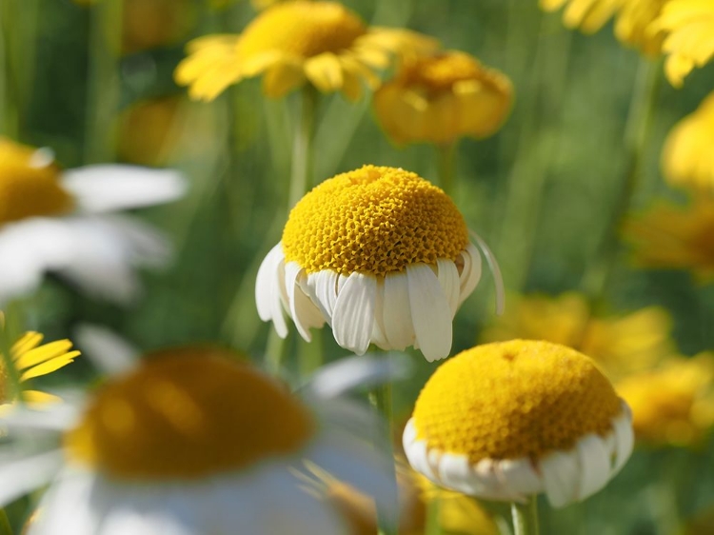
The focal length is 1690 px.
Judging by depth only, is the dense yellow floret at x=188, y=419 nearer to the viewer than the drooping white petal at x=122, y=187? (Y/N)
Y
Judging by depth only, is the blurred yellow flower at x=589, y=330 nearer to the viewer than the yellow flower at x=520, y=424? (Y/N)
N
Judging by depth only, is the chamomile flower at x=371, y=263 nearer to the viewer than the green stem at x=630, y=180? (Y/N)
Y
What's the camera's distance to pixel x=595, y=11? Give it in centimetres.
19.4
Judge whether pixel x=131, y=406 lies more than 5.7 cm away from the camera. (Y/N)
Y
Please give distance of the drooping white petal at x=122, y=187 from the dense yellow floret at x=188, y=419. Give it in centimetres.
4.9
